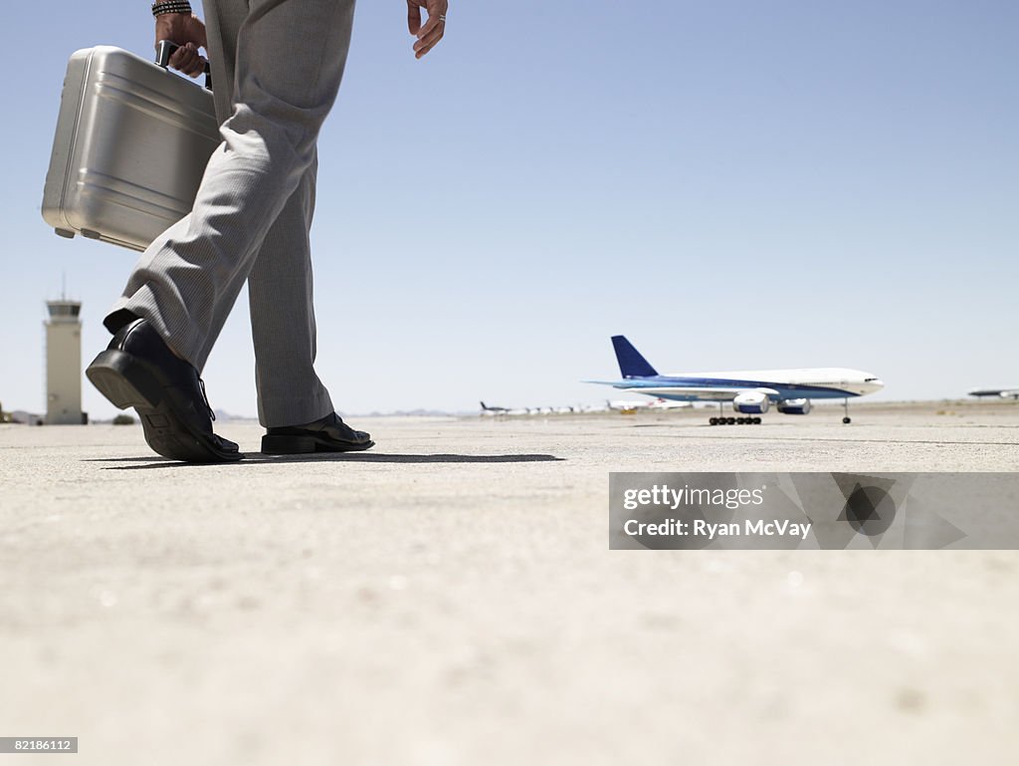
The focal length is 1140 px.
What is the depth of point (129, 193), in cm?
202.9
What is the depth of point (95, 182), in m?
1.97
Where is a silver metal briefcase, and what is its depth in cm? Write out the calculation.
Pixel: (126, 147)
Edges: (101, 240), (163, 44)
Span in pixels = √((163 - 101)² + (240 - 44)²) = 206 px
Physical span ≈ 36.4 cm
Depth = focal length × physical span / span in pixels = 1140 × 36.4 / 206 = 201.4 cm
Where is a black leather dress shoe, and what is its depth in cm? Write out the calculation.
Pixel: (160, 394)
Edges: (113, 336), (219, 462)
Span in pixels = √((219 - 113)² + (462 - 336)²) = 165 px
Physical span ≈ 25.7 cm
Depth = focal length × physical span / span in pixels = 1140 × 25.7 / 165 = 177.6 cm
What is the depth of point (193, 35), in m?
2.24
